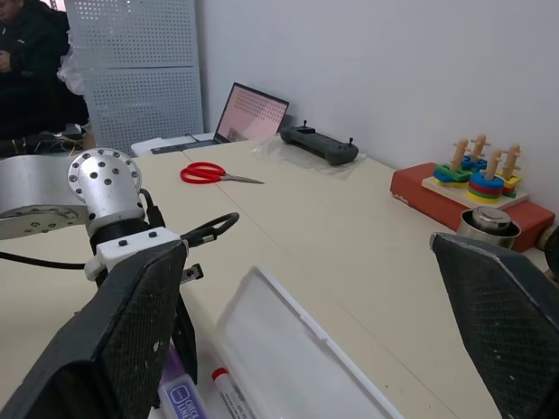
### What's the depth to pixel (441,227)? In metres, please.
about 0.630 m

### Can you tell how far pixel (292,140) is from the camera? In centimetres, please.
about 95.2 cm

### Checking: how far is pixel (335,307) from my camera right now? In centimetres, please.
about 43.8 cm

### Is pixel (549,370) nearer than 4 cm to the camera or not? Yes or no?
no

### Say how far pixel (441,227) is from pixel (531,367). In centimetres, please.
about 61.4 cm

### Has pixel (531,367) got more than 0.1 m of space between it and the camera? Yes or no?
no

